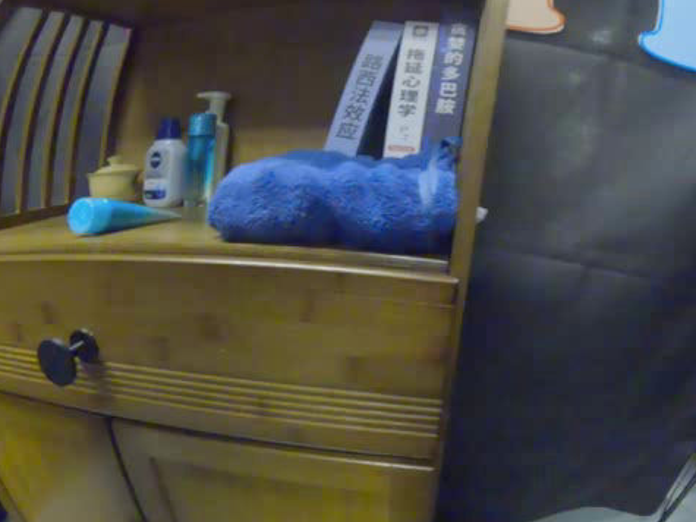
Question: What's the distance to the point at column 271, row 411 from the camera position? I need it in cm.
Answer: ~31.7 cm

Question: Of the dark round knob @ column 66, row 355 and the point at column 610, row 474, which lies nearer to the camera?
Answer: The dark round knob @ column 66, row 355

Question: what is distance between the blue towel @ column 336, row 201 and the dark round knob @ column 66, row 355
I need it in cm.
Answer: ~21.7 cm

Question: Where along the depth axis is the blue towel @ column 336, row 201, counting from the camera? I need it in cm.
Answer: ~29.3 cm

